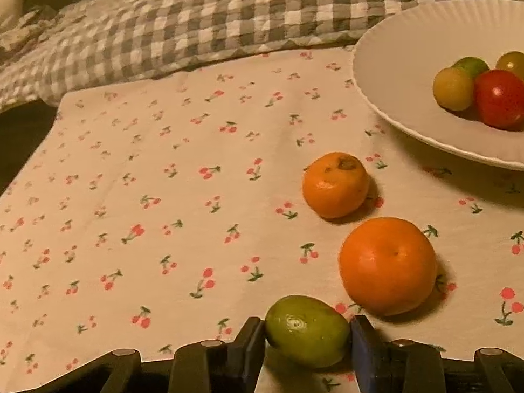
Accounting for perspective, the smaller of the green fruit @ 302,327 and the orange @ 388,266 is the green fruit.
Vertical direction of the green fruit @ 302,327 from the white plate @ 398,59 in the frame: down
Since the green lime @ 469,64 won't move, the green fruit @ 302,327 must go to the right in the image to meet it.
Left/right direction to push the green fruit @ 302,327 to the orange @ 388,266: right.
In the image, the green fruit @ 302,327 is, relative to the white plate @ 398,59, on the left.
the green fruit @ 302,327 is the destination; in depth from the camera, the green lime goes closer
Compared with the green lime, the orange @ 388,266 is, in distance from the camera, closer.
